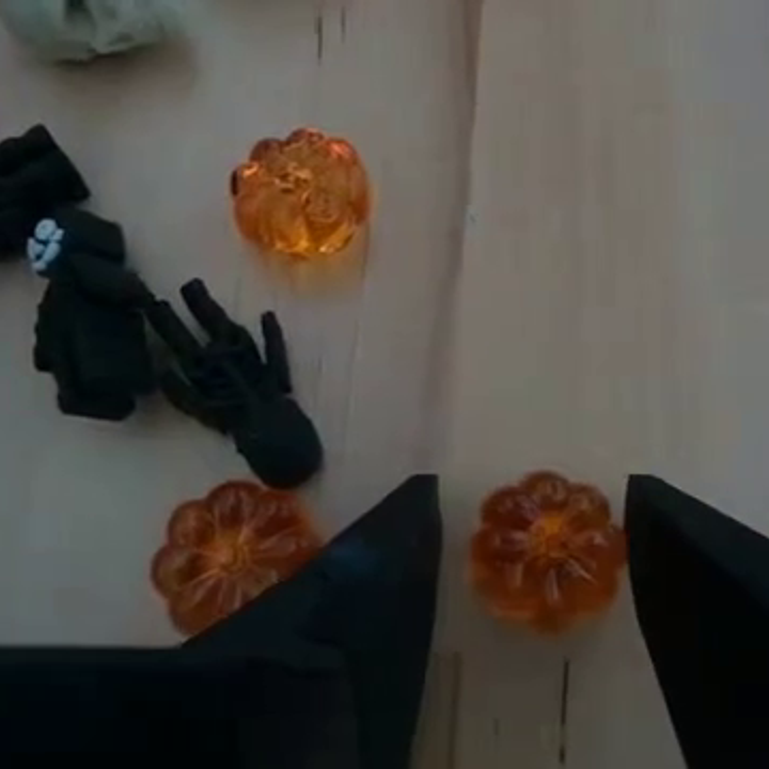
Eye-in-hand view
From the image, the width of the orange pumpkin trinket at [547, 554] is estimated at 0.022 metres.
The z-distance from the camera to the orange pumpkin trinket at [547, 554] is 0.104 metres.
